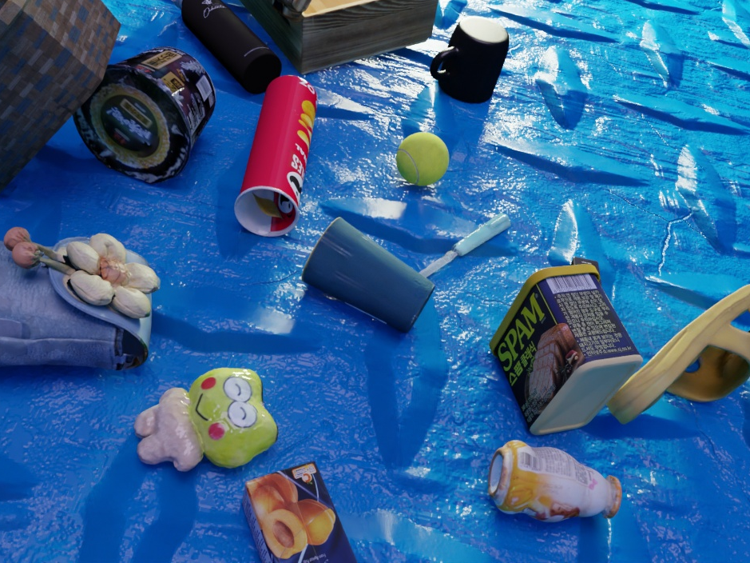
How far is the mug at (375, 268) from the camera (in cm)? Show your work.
Edges: (316, 244), (423, 309)
Physical size ≈ 12.8 cm
Apparent size = √((423 - 316)² + (309 - 244)²) = 125 px
Focal length ≈ 730 px
Distance from the camera = focal length · physical size / apparent size = 730 · 12.8 / 125 = 74.8 cm
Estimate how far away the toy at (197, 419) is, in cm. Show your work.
Edges: (134, 424), (276, 424)
Physical size ≈ 12.0 cm
Apparent size = 276 - 134 = 142 px
Distance from the camera = focal length · physical size / apparent size = 730 · 12.0 / 142 = 61.7 cm
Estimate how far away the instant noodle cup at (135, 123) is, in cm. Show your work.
Edges: (190, 55), (109, 167)
Physical size ≈ 15.6 cm
Apparent size = √((190 - 109)² + (167 - 55)²) = 138 px
Distance from the camera = focal length · physical size / apparent size = 730 · 15.6 / 138 = 82.5 cm
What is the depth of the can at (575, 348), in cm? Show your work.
Edges: (528, 278), (596, 415)
Physical size ≈ 14.4 cm
Apparent size = √((596 - 528)² + (415 - 278)²) = 153 px
Distance from the camera = focal length · physical size / apparent size = 730 · 14.4 / 153 = 68.7 cm
